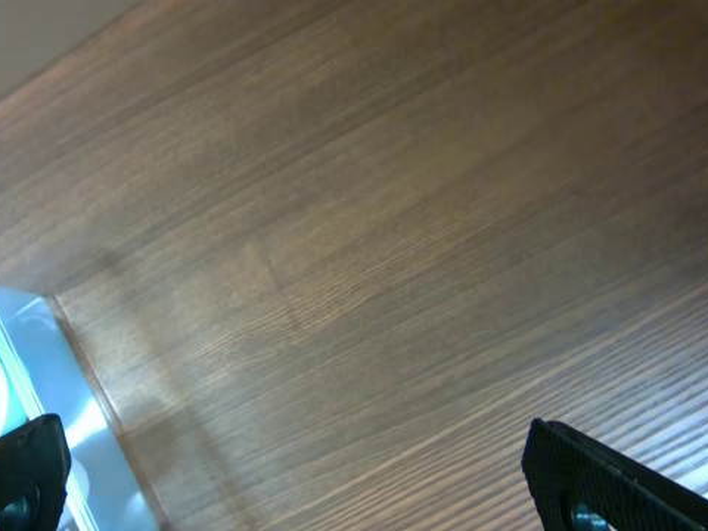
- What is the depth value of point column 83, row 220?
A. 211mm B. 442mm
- B
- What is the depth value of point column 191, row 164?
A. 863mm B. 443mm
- B
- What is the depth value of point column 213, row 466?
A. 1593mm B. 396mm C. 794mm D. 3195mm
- B
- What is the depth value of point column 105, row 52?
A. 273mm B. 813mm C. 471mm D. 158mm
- C
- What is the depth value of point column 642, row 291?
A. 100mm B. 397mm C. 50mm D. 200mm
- B
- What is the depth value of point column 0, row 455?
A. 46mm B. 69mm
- B
